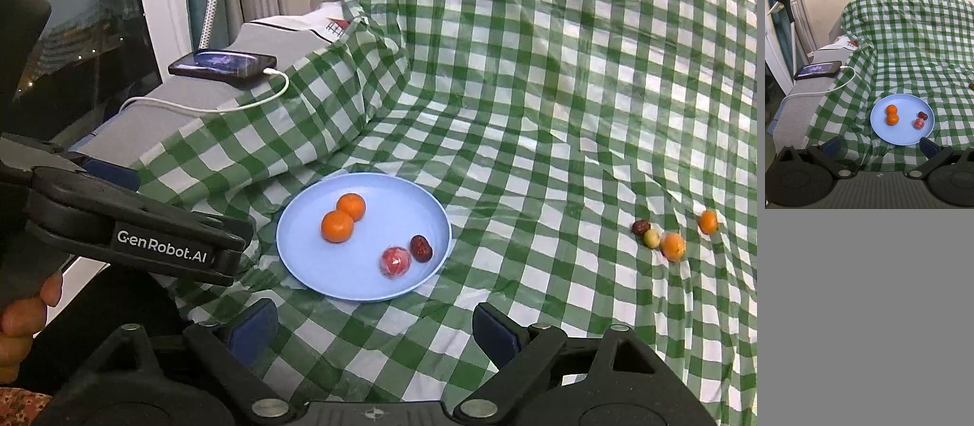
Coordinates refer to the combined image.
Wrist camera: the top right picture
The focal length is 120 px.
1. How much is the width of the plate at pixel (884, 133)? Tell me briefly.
It's about 20.0 centimetres across.
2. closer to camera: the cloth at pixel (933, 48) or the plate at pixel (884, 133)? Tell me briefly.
the plate
